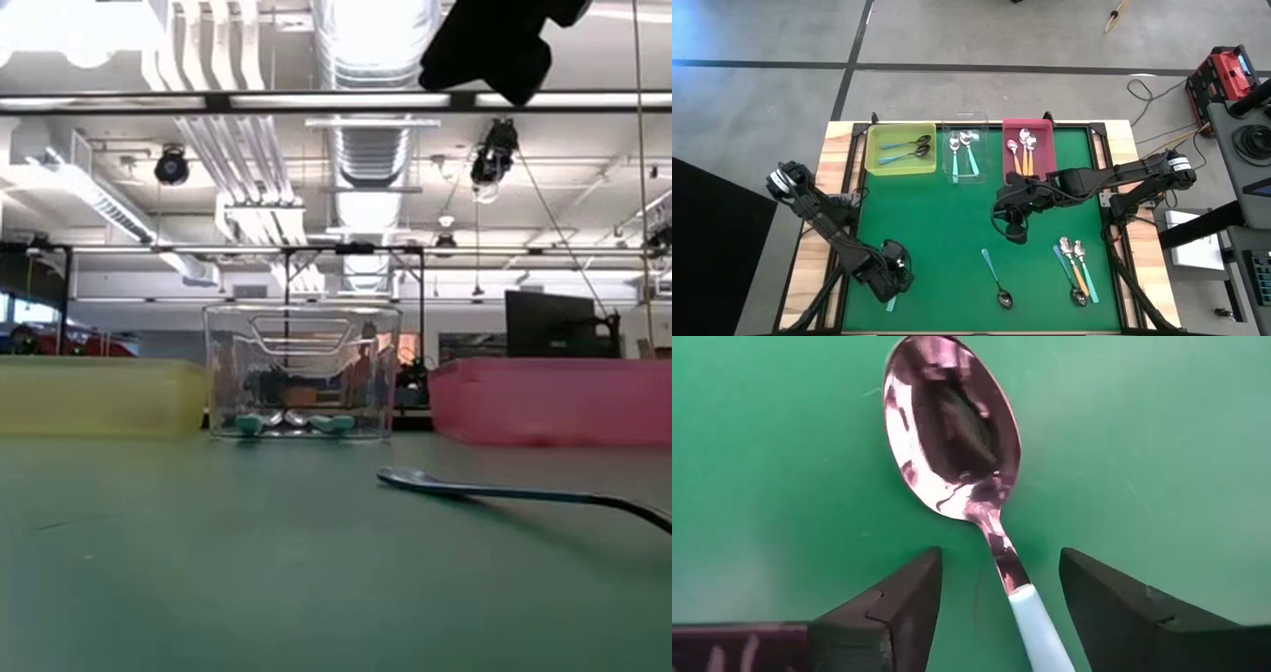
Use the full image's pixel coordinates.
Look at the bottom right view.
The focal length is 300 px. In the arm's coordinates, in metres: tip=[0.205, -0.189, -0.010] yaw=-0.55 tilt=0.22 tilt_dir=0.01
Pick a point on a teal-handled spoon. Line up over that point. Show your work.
Teal-handled spoon: at (970, 475)
Spot straight below the gripper: (1002, 558)
Error right in the image ~ -0.014 m
Error up in the image ~ 0.032 m
Image right, in the arm's axes = (cos(yaw), sin(yaw)) = (cos(-0.55), sin(-0.55)) = (0.853, -0.523)
Image up, in the arm's axes = (-sin(yaw), cos(yaw)) = (0.523, 0.853)
Move = error right * image right + error up * image up = -0.014 * (0.853, -0.523) + 0.032 * (0.523, 0.853) = (0.005, 0.035) m
Target = tip + move = (0.205, -0.189) + (0.005, 0.035) = (0.210, -0.154) m
Length of the move = sqrt(0.005**2 + 0.035**2) = 0.035 m
Already lined up (within 0.02 m)? 0.035 >= 0.02, so no
